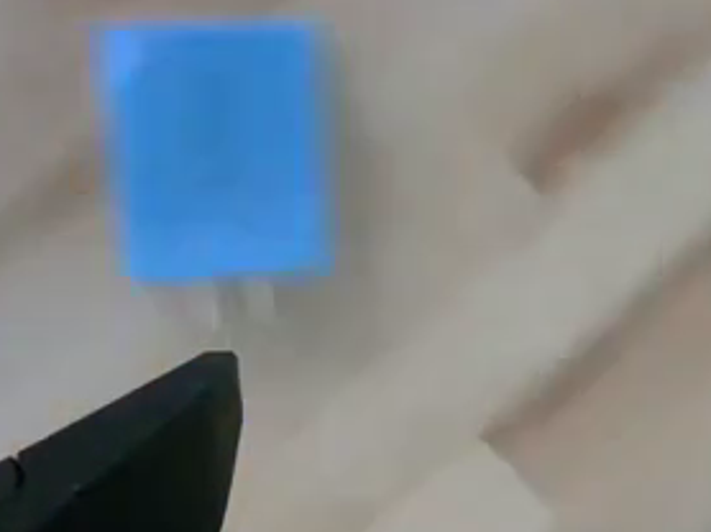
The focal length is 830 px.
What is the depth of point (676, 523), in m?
0.270
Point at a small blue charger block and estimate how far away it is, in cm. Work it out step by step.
Position in the image: (208, 83)
Endpoints: (208, 22), (221, 277)
Span in the image = √((221 - 208)² + (277 - 22)²) = 255 px
Real span ≈ 5.5 cm
Depth = focal length · real span / span in the image = 830 · 5.5 / 255 = 17.9 cm
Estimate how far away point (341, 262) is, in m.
0.219
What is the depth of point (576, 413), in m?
0.250
